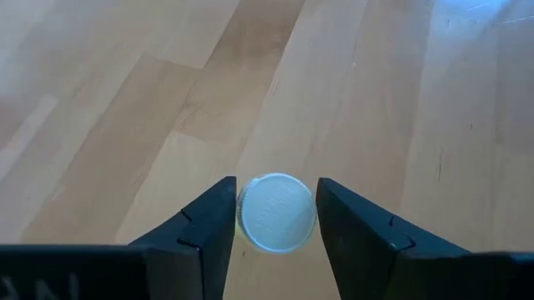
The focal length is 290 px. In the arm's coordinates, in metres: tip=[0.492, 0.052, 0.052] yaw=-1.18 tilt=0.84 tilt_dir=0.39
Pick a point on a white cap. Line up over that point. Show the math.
White cap: at (276, 203)
Where the gripper would land: (278, 192)
Gap right in the picture ≈ -0.001 m
Gap up in the picture ≈ -0.006 m
Picture right, in the arm's axes = (cos(yaw), sin(yaw)) = (cos(-1.18), sin(-1.18)) = (0.381, -0.925)
Picture up, in the arm's axes = (-sin(yaw), cos(yaw)) = (0.925, 0.381)
Move = gap right × picture right + gap up × picture up = -0.001 × (0.381, -0.925) + (-0.006) × (0.925, 0.381) = (-0.006, -0.001) m
Target = tip + move = (0.492, 0.052) + (-0.006, -0.001) = (0.486, 0.051) m
Length of the move = √((-0.006)² + (-0.001)²) = 0.006 m
Lined up before the move (within 0.02 m)? 0.006 < 0.02, so yes
